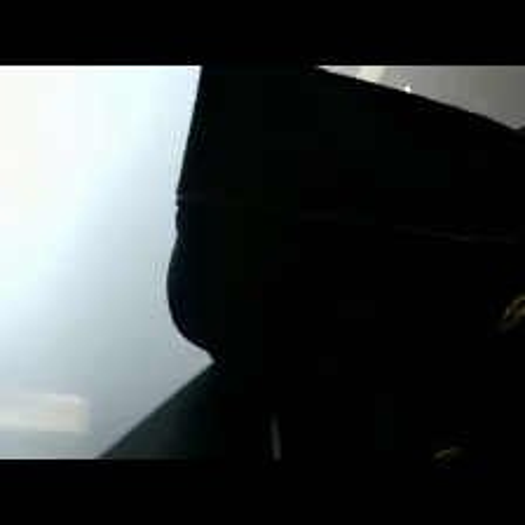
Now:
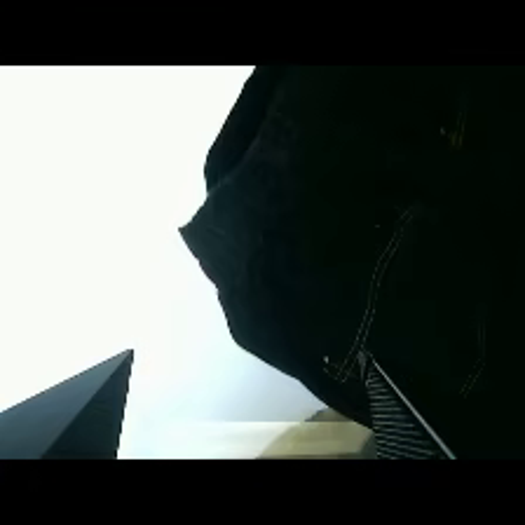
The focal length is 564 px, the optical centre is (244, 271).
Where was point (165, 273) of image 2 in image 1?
out of view
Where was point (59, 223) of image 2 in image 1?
out of view
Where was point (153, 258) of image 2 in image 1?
out of view
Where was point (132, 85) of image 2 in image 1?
out of view
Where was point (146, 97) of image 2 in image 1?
out of view
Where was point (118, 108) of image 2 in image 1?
out of view
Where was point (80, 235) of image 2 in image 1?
out of view
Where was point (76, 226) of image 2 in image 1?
out of view
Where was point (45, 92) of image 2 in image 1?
out of view
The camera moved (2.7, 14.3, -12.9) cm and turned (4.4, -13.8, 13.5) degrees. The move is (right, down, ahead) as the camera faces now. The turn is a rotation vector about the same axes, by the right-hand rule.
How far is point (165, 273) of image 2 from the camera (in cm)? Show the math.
In image 1: out of view, so can't triangulate
Estimated depth: about 30.0 cm
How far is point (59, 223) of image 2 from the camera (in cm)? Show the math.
In image 1: out of view, so can't triangulate
Estimated depth: about 27.2 cm
